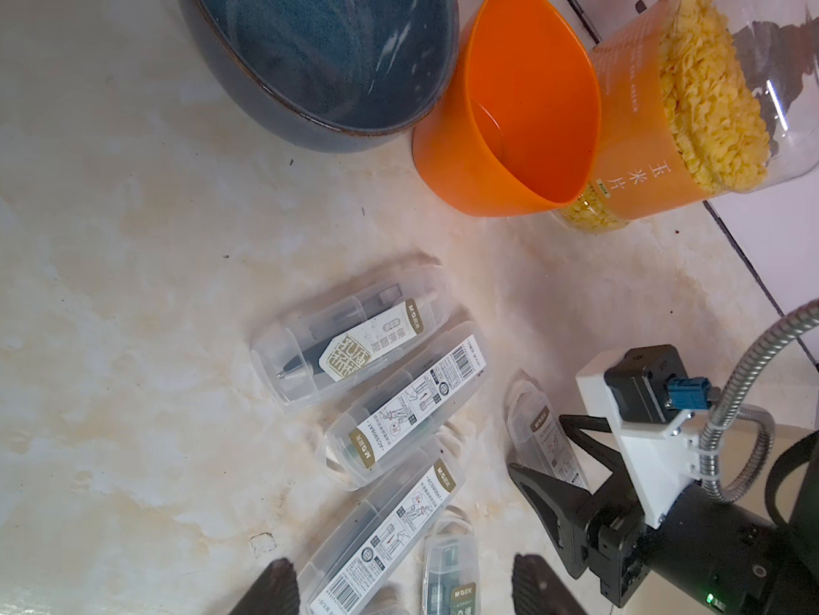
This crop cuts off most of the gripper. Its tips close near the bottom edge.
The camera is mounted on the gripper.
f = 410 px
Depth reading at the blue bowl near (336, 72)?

Around 9.6 inches.

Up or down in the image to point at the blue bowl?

Up, in the camera frame.

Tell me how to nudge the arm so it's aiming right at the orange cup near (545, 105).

4.0 inches to the right and 4.0 inches up to line up with the orange cup.

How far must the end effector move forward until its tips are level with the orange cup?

Looks like 10.6 inches.

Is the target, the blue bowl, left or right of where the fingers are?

Going by the photo, left.

